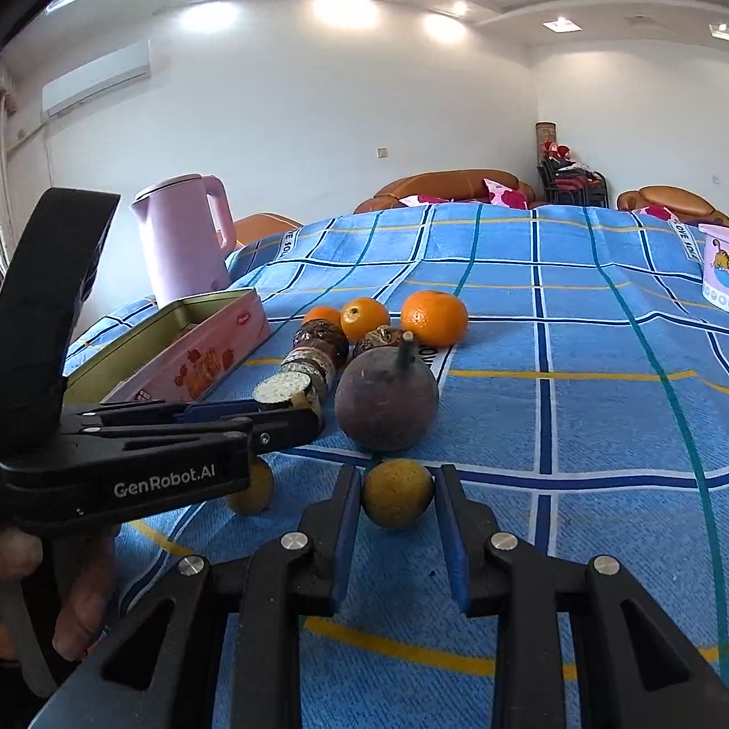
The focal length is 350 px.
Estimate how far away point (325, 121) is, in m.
2.005
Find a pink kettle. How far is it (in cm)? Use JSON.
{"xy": [183, 246], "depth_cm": 42.2}
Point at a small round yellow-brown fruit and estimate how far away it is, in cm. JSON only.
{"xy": [398, 493], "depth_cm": 11.2}
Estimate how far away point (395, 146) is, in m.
2.406
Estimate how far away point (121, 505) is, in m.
0.067
